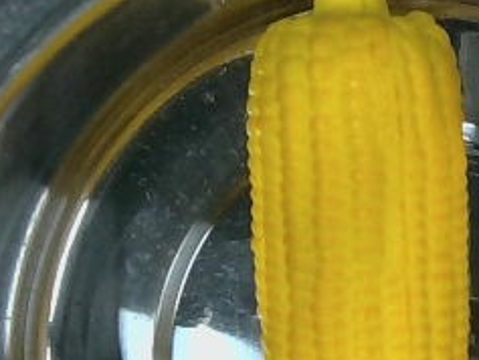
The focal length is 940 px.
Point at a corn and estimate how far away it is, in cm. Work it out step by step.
Position in the image: (356, 83)
Opposite edges: (260, 315), (468, 306)
Size in the image = √((468 - 260)² + (315 - 306)²) = 208 px
Physical size ≈ 4.8 cm
Distance from the camera = focal length · physical size / size in the image = 940 · 4.8 / 208 = 21.7 cm
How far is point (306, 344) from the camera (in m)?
0.21
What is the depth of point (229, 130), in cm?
25.6
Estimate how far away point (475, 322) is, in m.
0.26
